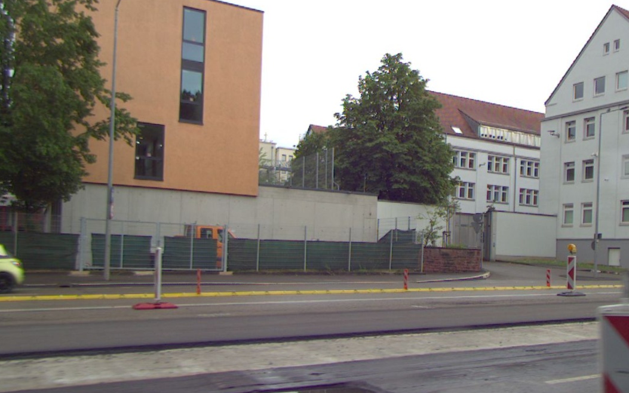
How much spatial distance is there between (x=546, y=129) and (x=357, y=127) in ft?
67.5

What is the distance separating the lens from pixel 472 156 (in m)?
75.0

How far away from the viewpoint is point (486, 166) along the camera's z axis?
76.4 meters

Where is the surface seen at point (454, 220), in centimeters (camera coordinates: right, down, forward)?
(1219, 200, 5056)

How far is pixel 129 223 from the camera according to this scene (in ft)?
101

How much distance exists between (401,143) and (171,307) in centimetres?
3867

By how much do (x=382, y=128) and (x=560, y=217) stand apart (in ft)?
66.2

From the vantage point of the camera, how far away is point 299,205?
34.9 meters

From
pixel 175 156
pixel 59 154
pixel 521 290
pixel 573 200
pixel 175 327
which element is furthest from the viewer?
pixel 573 200

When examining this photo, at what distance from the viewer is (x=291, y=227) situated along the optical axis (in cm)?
3467

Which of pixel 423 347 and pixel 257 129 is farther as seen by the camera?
pixel 257 129

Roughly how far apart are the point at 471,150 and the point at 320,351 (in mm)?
70307

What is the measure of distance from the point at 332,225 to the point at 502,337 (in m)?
26.1

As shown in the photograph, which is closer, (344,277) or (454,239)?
(344,277)

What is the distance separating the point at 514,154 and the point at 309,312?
7210 centimetres

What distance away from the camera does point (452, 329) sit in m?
10.5

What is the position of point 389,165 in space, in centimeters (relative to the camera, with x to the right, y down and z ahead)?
(612, -237, 4802)

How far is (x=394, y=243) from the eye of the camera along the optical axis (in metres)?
31.6

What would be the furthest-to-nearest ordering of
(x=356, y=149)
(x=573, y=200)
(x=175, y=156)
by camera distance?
(x=573, y=200), (x=356, y=149), (x=175, y=156)

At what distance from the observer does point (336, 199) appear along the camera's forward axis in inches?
1420

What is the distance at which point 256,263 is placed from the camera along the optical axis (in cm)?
2809

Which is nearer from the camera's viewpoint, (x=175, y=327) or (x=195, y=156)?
(x=175, y=327)

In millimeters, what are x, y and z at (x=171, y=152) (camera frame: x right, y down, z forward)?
(-7541, -2205, 31848)
